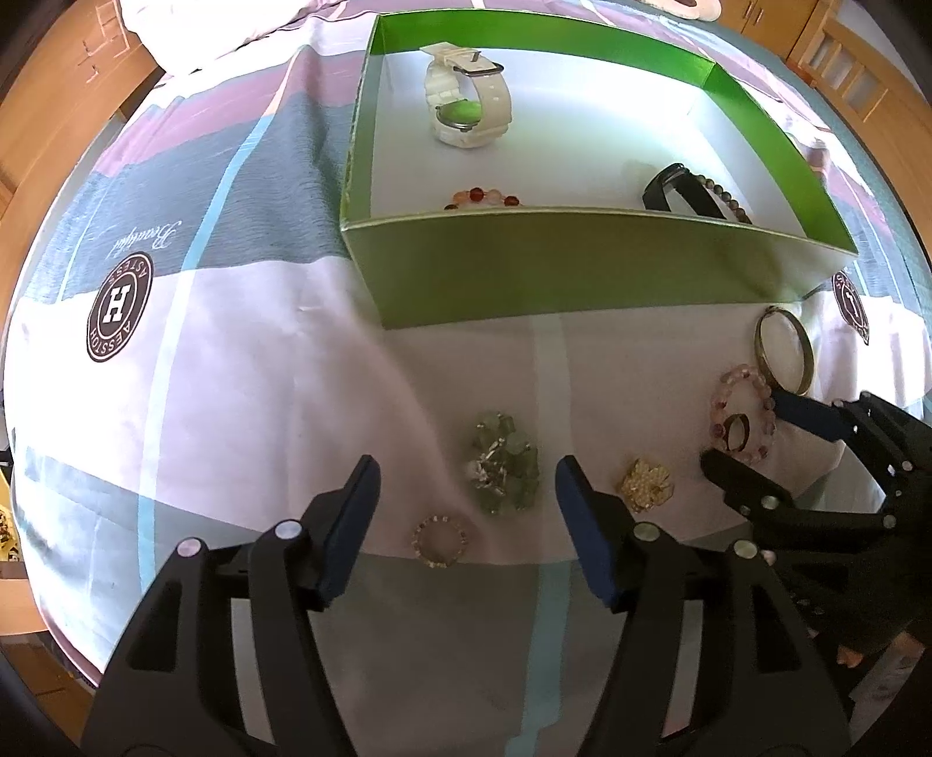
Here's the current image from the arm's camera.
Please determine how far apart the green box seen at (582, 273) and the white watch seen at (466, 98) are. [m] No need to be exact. My estimate is 0.16 m.
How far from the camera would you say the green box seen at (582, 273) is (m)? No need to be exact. It's roughly 0.12 m from the lens.
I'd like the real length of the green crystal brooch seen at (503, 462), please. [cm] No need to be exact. Around 4 cm, longest side.
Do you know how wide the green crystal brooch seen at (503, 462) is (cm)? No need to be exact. 3 cm
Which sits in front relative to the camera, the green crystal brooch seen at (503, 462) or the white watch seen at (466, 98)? The green crystal brooch is closer.
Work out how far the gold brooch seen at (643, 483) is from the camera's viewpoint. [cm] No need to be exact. It's roughly 13 cm from the lens.
